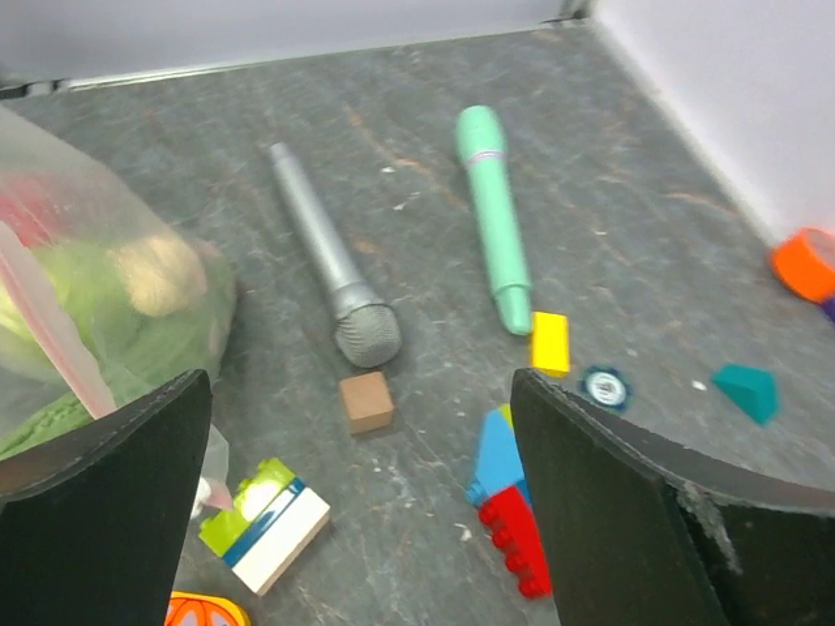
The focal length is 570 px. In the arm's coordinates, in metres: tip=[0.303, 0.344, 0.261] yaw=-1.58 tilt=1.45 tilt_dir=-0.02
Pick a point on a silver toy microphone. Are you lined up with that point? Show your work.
Silver toy microphone: at (367, 329)
Where the gripper would land if lowered vertically: (332, 549)
Error right in the image ~ 0.019 m
Error up in the image ~ 0.137 m
Image right, in the arm's axes = (cos(yaw), sin(yaw)) = (cos(-1.58), sin(-1.58)) = (-0.009, -1.000)
Image up, in the arm's axes = (-sin(yaw), cos(yaw)) = (1.000, -0.009)
Move = error right * image right + error up * image up = 0.019 * (-0.009, -1.000) + 0.137 * (1.000, -0.009) = (0.137, -0.020) m
Target = tip + move = (0.303, 0.344) + (0.137, -0.020) = (0.440, 0.324) m
Length of the move = sqrt(0.137**2 + (-0.020)**2) = 0.138 m
Lined up (within 0.02 m)? 0.138 >= 0.02, so no
